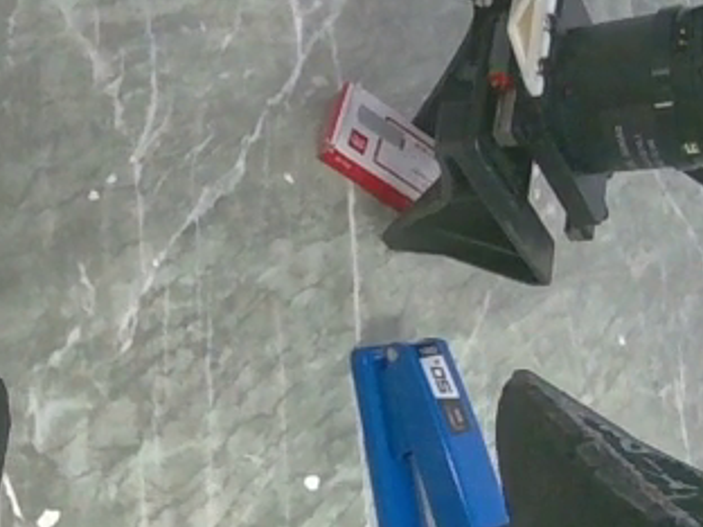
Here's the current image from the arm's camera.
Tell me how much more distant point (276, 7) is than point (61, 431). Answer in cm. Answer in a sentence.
The range offset of point (276, 7) beyond point (61, 431) is 11cm.
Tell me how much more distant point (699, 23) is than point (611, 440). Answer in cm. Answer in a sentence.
The range offset of point (699, 23) beyond point (611, 440) is 22cm.
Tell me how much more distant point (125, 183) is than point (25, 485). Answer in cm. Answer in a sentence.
The range offset of point (125, 183) beyond point (25, 485) is 5cm.
